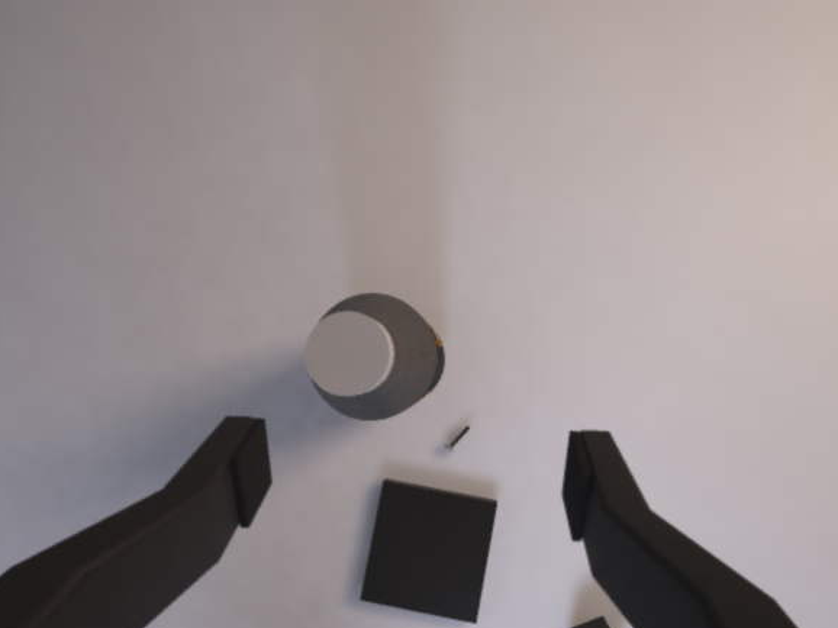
Relative to the hand, does the bottle fall on the left or right?
Answer:
left
How far forward must the end effector still travel before its fingertips come level with the tile located at column 429, row 550? (in millimetres) Digits only.
Answer:
144
How far apart sideways are the gripper tips and the bolt, and in what direction? (in millimetres) Digits only. Use signs: + is right.
Answer:
5
